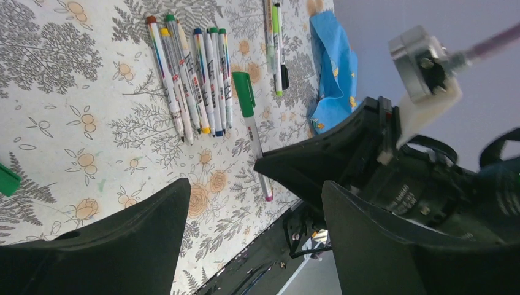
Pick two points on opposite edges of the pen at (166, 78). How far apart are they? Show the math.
True size ≈ 13.5 cm
Edge pixels: (150, 16), (183, 141)
Size in the image = √((183 − 150)² + (141 − 16)²) = 129 px
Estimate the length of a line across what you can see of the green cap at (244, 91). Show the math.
True size ≈ 4.0 cm
Edge pixels: (240, 72), (251, 116)
Size in the image = √((251 − 240)² + (116 − 72)²) = 45 px
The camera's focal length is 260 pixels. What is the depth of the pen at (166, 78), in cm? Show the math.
Distance from the camera = focal length × true size / size in the image = 260 × 13.5 / 129 = 27.2 cm
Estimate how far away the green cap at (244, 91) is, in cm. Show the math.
Distance from the camera = focal length × true size / size in the image = 260 × 4.0 / 45 = 23.1 cm
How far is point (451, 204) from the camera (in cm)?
19.5
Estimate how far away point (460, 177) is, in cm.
19.4
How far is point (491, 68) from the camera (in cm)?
52.1
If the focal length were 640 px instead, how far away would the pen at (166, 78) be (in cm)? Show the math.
Distance from the camera = focal length × true size / size in the image = 640 × 13.5 / 129 = 67.0 cm
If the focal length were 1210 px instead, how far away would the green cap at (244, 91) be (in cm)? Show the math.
Distance from the camera = focal length × true size / size in the image = 1210 × 4.0 / 45 = 107.6 cm
